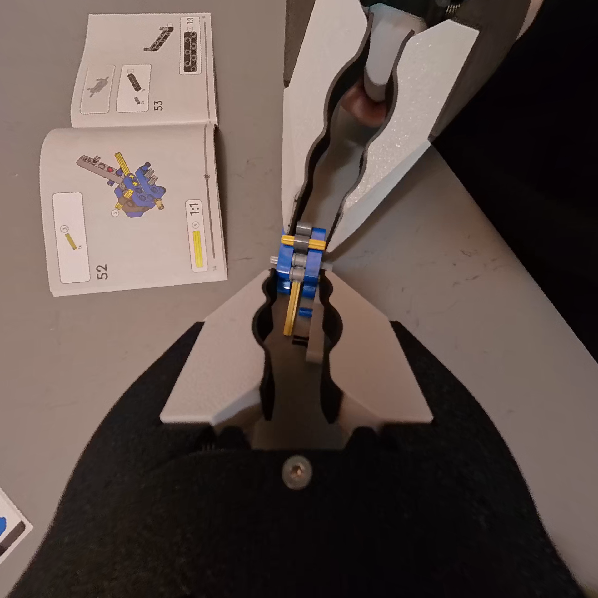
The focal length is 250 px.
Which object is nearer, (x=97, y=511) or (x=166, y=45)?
(x=97, y=511)

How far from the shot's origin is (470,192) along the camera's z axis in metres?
0.192

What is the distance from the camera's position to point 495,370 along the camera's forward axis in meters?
0.156

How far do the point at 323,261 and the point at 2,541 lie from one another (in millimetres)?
217

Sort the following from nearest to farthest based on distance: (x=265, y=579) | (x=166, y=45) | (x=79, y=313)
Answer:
(x=265, y=579), (x=79, y=313), (x=166, y=45)

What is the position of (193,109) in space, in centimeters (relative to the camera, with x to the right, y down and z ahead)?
(-8.1, -14.7, 19.5)

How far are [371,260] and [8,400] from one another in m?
0.225

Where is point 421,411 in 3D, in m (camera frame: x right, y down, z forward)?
(0.032, 0.029, 0.065)

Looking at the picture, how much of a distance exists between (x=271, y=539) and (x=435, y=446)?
0.131 ft

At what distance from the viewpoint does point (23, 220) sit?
166 mm

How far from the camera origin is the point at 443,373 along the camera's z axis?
0.075 m

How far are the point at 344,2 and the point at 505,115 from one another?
0.133m

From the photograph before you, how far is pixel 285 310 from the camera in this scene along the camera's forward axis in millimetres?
160

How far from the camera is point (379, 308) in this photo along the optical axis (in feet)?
0.538

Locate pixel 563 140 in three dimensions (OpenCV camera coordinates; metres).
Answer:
(0.152, -0.091, 0.143)

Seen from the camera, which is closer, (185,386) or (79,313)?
(185,386)

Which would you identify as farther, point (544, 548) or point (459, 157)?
point (459, 157)

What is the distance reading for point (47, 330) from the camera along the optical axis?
14.8cm

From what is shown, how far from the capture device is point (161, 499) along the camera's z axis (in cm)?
4.6

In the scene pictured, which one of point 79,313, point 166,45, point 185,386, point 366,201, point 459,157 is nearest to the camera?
point 185,386

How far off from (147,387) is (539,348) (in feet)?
0.713

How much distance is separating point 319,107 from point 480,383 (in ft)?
0.577

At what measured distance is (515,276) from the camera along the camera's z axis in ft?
0.577
